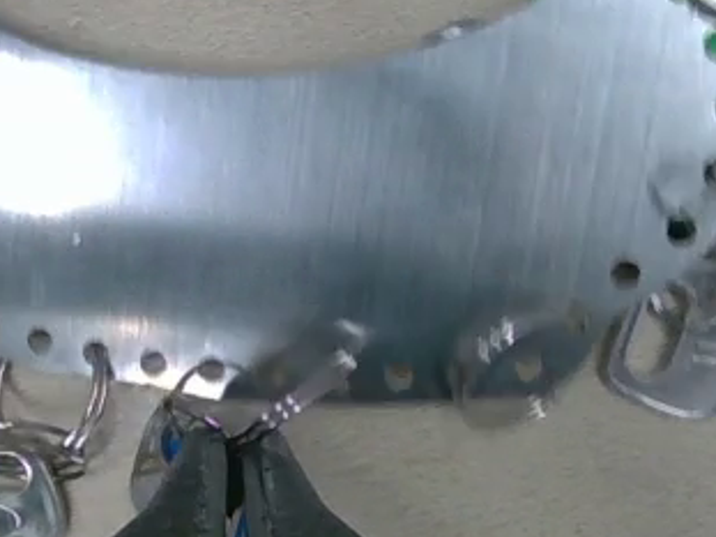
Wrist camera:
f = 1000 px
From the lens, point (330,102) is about 15 centimetres away.
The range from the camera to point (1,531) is 17 centimetres.
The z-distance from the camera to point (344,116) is 15 centimetres.
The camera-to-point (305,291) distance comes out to 16 centimetres.
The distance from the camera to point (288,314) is 16 centimetres.
